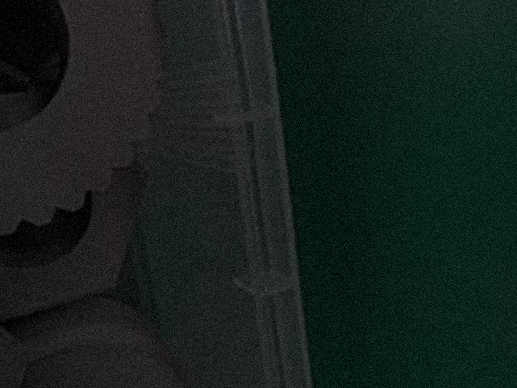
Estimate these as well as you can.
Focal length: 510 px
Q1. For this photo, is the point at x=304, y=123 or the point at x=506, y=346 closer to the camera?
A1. the point at x=304, y=123

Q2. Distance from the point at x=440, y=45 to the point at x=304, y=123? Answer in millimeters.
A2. 103 mm

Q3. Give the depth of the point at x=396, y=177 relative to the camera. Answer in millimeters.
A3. 332 mm

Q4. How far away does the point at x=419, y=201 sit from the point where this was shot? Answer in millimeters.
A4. 338 mm

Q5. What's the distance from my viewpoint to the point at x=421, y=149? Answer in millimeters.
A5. 334 mm

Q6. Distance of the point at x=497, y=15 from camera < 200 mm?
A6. nope

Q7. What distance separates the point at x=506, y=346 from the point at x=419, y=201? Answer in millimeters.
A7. 137 mm

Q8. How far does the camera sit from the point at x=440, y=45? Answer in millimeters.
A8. 332 mm

